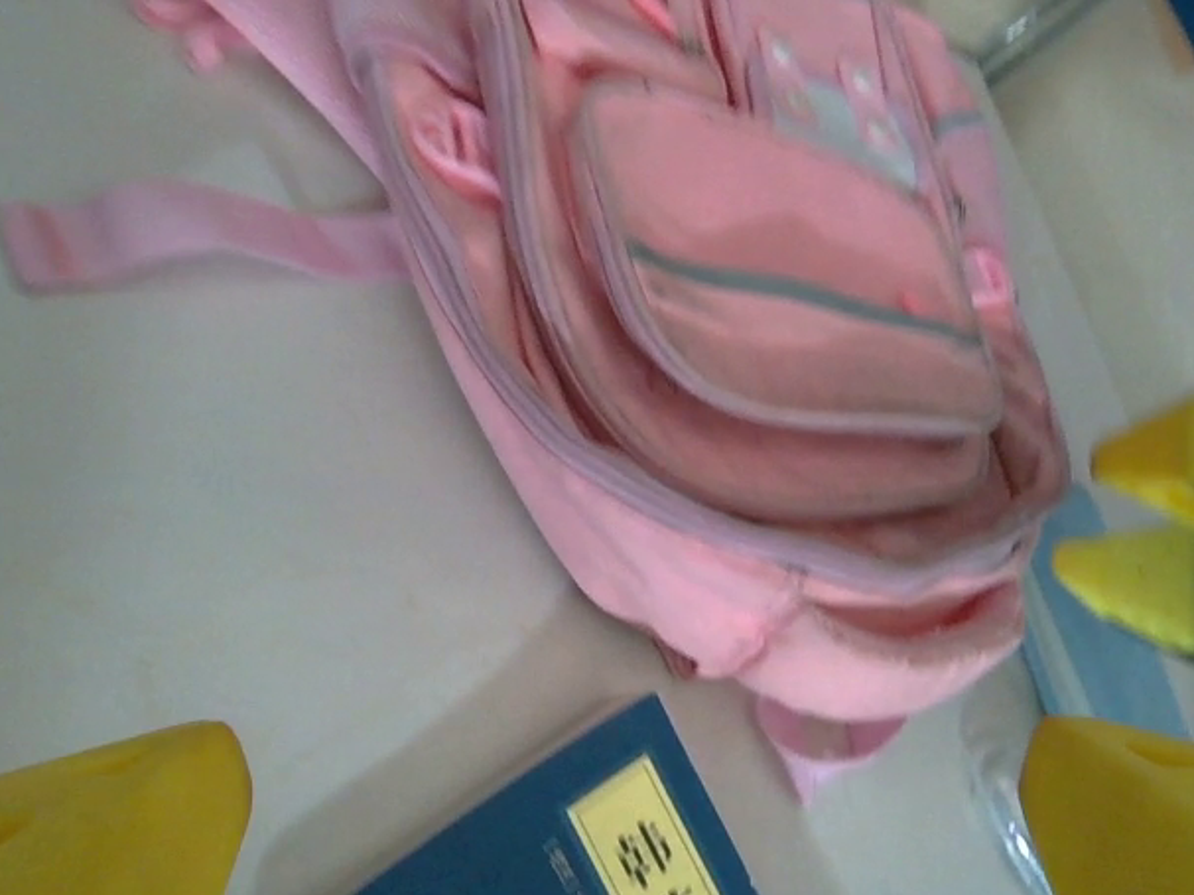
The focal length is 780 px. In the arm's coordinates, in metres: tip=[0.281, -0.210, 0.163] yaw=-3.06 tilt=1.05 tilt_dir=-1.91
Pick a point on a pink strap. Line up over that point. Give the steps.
Pink strap: at (186, 235)
Where the gripper would land: (310, 815)
Error right in the image ~ -0.067 m
Error up in the image ~ 0.155 m
Image right, in the arm's axes = (cos(yaw), sin(yaw)) = (cos(-3.06), sin(-3.06)) = (-0.997, -0.082)
Image up, in the arm's axes = (-sin(yaw), cos(yaw)) = (0.082, -0.997)
Move = error right * image right + error up * image up = -0.067 * (-0.997, -0.082) + 0.155 * (0.082, -0.997) = (0.080, -0.149) m
New position = tip + move = (0.281, -0.210) + (0.080, -0.149) = (0.361, -0.359) m
Distance to move = sqrt(0.080**2 + (-0.149)**2) = 0.169 m
Lined up before the move (within 0.02 m)? 0.169 >= 0.02, so no
